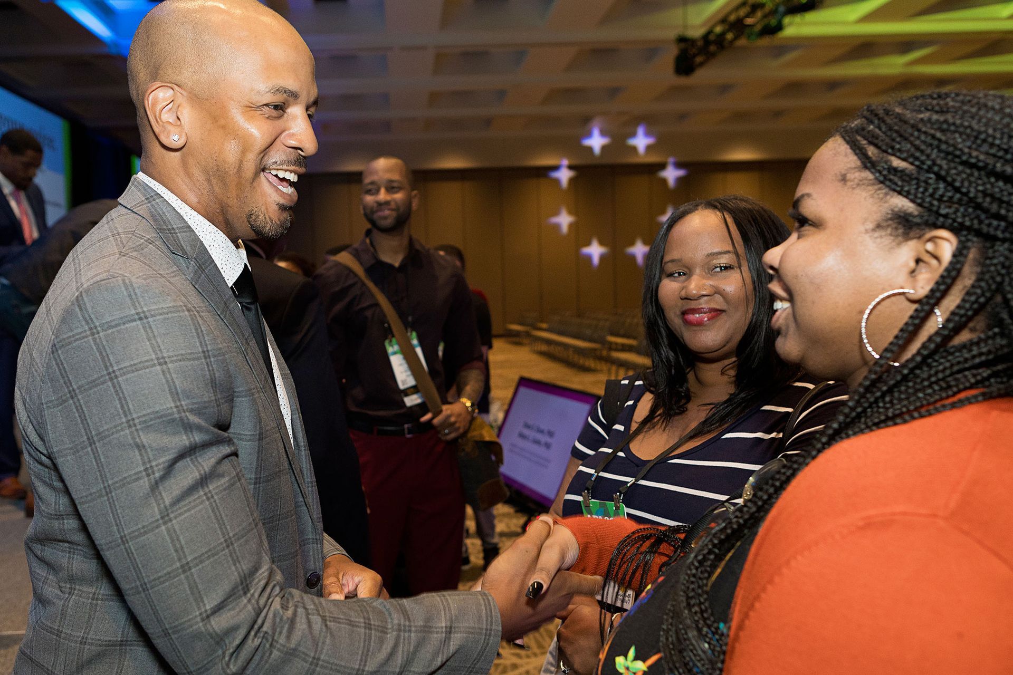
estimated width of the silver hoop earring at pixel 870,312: 0.2 ft.
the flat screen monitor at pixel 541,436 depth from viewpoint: 7.1 ft.
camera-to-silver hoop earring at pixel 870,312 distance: 2.7 ft.
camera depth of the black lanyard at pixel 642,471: 3.8 ft.
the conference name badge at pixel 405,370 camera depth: 6.0 ft.
